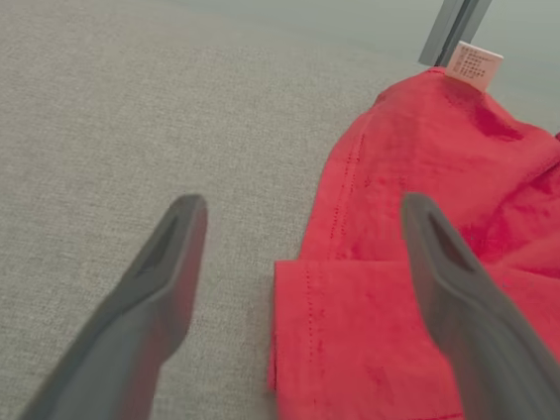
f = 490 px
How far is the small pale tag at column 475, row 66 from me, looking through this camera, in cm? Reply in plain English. In camera coordinates, the small pale tag at column 475, row 66 has a depth of 26.8 centimetres.
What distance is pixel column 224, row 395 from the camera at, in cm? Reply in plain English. From the viewpoint of this photo, pixel column 224, row 395 is 17.9 centimetres away.
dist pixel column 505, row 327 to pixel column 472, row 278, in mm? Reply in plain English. The distance separating pixel column 505, row 327 and pixel column 472, row 278 is roughly 10 millimetres.
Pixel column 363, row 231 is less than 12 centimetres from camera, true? No.
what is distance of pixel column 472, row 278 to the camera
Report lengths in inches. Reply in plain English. From where the picture was taken, pixel column 472, row 278 is about 3.2 inches away.
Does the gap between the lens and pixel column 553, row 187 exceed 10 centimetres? Yes.
